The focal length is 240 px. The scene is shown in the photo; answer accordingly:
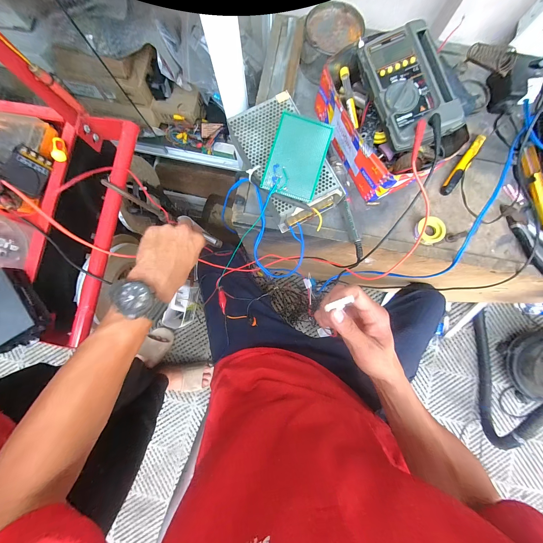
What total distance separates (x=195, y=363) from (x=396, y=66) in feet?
3.683

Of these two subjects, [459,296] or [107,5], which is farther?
[459,296]

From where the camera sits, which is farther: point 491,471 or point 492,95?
point 491,471

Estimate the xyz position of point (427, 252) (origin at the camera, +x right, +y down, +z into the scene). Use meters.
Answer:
(0.273, -0.033, 0.412)

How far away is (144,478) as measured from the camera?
101.1 cm

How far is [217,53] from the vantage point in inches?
14.39

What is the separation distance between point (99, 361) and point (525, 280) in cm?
73.0

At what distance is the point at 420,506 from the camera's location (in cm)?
24.7

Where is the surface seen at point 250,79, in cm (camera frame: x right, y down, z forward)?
(-5.3, -47.8, 58.7)

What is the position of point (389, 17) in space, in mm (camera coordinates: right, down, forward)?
(244, -529, 490)

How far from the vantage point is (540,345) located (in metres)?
0.989

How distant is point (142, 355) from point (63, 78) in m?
0.929

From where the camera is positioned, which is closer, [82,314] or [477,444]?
[82,314]

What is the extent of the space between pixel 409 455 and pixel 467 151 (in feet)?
1.681

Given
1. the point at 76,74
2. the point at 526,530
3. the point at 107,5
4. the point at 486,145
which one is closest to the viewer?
the point at 526,530

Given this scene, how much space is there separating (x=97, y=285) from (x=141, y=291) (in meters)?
0.100

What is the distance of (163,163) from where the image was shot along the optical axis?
0.905 m

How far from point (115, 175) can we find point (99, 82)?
1.833 ft

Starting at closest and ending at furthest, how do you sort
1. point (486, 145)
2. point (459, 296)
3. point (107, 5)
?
point (486, 145), point (107, 5), point (459, 296)

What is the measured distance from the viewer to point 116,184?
35.9cm

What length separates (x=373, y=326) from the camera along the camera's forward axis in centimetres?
29.3

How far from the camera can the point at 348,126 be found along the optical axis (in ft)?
1.214

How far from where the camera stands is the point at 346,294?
0.968 ft
